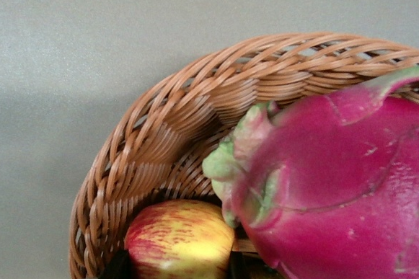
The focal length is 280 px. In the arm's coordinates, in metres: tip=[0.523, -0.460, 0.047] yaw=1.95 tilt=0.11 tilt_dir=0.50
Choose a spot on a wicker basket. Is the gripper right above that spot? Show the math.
Wicker basket: at (151, 138)
Where the gripper would land: (179, 275)
Error right in the image ≈ -0.011 m
Error up in the image ≈ 0.082 m
Image right, in the arm's axes = (cos(yaw), sin(yaw)) = (cos(1.95), sin(1.95)) = (-0.370, 0.929)
Image up, in the arm's axes = (-sin(yaw), cos(yaw)) = (-0.929, -0.370)
Move = error right × image right + error up × image up = -0.011 × (-0.370, 0.929) + 0.082 × (-0.929, -0.370) = (-0.072, -0.041) m
Goal = tip + move = (0.523, -0.460) + (-0.072, -0.041) = (0.451, -0.501) m
Distance to move = √((-0.072)² + (-0.041)²) = 0.083 m
Lined up (within 0.02 m)? 0.083 ≥ 0.02, so no
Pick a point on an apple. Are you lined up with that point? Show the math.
Apple: at (179, 257)
Where the gripper would land: (179, 275)
Error right in the image ≈ 0.003 m
Error up in the image ≈ 0.030 m
Image right, in the arm's axes = (cos(yaw), sin(yaw)) = (cos(1.95), sin(1.95)) = (-0.370, 0.929)
Image up, in the arm's axes = (-sin(yaw), cos(yaw)) = (-0.929, -0.370)
Move = error right × image right + error up × image up = 0.003 × (-0.370, 0.929) + 0.030 × (-0.929, -0.370) = (-0.029, -0.008) m
Goal = tip + move = (0.523, -0.460) + (-0.029, -0.008) = (0.494, -0.468) m
Distance to move = √((-0.029)² + (-0.008)²) = 0.030 m
Lined up (within 0.02 m)? 0.030 ≥ 0.02, so no
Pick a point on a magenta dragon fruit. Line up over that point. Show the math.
Magenta dragon fruit: at (338, 189)
Where the gripper would land: (179, 275)
Error right in the image ≈ 0.062 m
Error up in the image ≈ 0.066 m
Image right, in the arm's axes = (cos(yaw), sin(yaw)) = (cos(1.95), sin(1.95)) = (-0.370, 0.929)
Image up, in the arm's axes = (-sin(yaw), cos(yaw)) = (-0.929, -0.370)
Move = error right × image right + error up × image up = 0.062 × (-0.370, 0.929) + 0.066 × (-0.929, -0.370) = (-0.084, 0.033) m
Goal = tip + move = (0.523, -0.460) + (-0.084, 0.033) = (0.439, -0.427) m
Distance to move = √((-0.084)² + 0.033²) = 0.090 m
Lined up already (within 0.02 m)? 0.090 ≥ 0.02, so no
